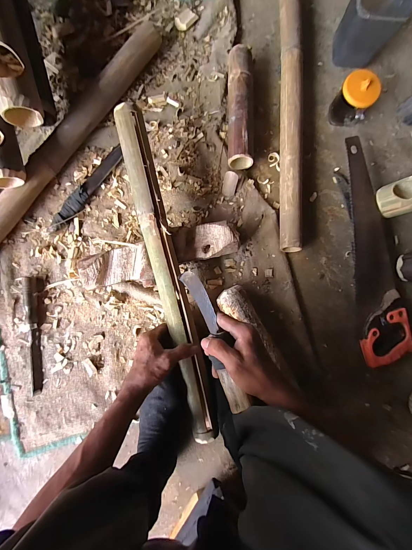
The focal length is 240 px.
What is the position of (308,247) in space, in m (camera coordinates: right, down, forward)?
(0.243, -0.066, 0.573)

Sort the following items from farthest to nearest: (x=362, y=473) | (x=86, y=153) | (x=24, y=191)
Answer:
(x=86, y=153), (x=24, y=191), (x=362, y=473)

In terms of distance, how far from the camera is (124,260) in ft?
1.643

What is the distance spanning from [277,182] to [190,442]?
2.030 ft

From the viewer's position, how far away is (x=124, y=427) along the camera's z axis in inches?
14.65

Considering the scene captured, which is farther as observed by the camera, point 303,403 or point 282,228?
point 282,228

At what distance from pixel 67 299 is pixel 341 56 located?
0.837 metres

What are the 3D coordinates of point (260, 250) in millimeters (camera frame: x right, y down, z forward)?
(127, -56, 561)

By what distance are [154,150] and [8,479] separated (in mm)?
761

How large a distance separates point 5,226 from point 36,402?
0.374m

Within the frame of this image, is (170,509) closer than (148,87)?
Yes

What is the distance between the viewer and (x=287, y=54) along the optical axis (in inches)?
21.80

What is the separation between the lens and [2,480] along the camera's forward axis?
489 millimetres

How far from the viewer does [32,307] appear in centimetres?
50.7

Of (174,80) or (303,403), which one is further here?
(174,80)

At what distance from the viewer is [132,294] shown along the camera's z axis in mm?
535

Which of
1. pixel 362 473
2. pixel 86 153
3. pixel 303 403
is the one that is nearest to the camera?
pixel 362 473

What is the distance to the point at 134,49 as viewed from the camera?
522 millimetres

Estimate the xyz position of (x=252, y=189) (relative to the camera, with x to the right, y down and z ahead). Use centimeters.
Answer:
(10.8, -20.0, 56.5)

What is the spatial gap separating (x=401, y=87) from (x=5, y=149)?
0.902 metres

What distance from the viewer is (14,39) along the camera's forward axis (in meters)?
0.410

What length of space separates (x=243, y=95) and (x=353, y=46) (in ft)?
0.853

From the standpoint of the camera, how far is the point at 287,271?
1.824 ft
